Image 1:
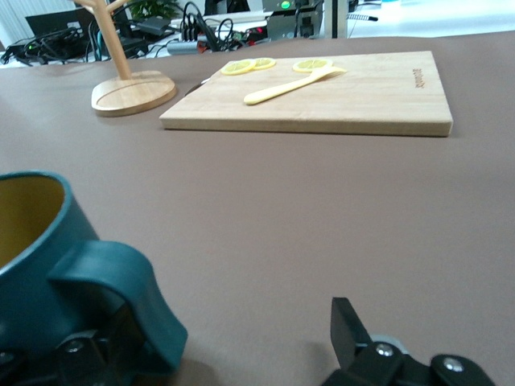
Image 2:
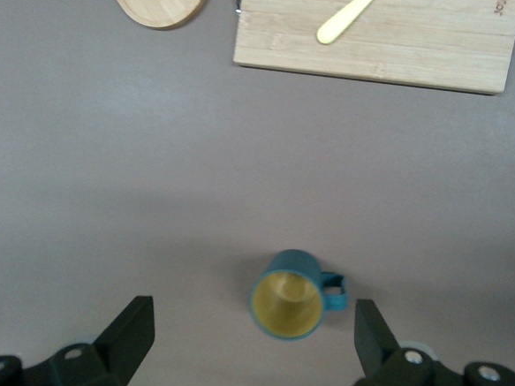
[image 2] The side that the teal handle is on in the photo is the right.
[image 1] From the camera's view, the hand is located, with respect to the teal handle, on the right.
